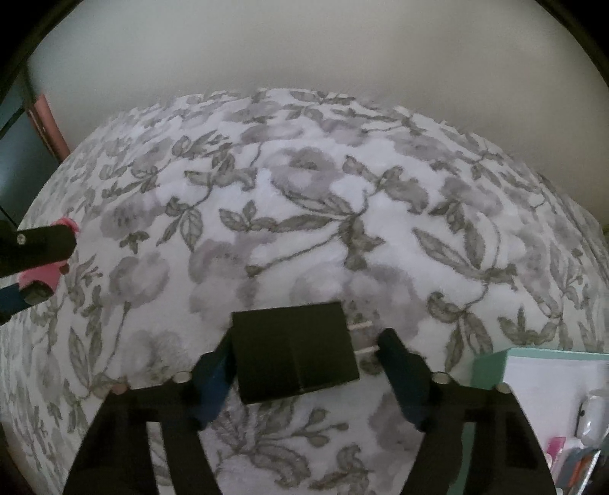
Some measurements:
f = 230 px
The spot at <290, 245> and the black charger at <295, 352>: which is further from the camera?
the spot at <290, 245>
Of the spot at <301, 215> and the teal box at <488, 363>, is the latter farther from the camera? True or false?
false
What's the depth of the spot at <440, 183> in this frame?
178 mm
Tell me how far into the scene the spot at <500, 260> sits, measured from the camera.
138 mm
Quick one: depth of the spot at <490, 371>?
88 mm
Can you tell how far the spot at <184, 265> is from the camera?
148 mm
Is the separation between the spot at <424, 414> and the camera under 130 mm? True or false?
true
